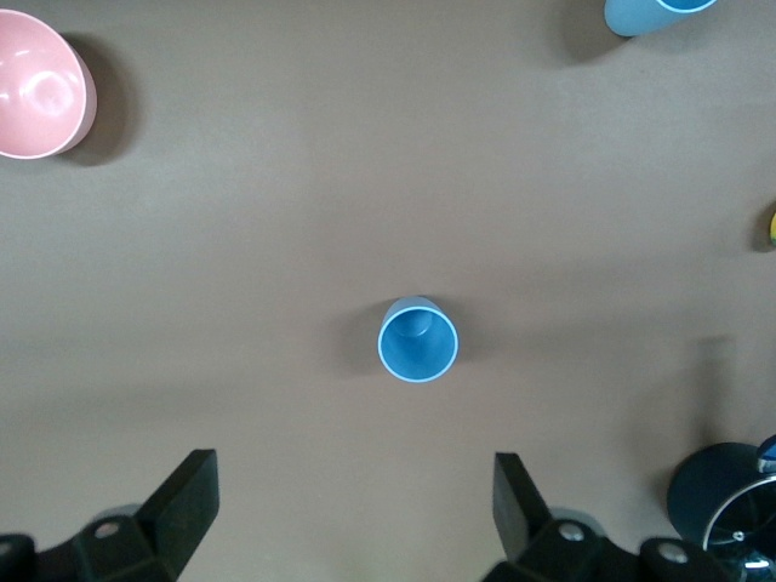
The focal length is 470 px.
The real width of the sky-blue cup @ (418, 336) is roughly 3.3 inches.
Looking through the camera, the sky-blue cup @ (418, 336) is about 22.0 inches away.
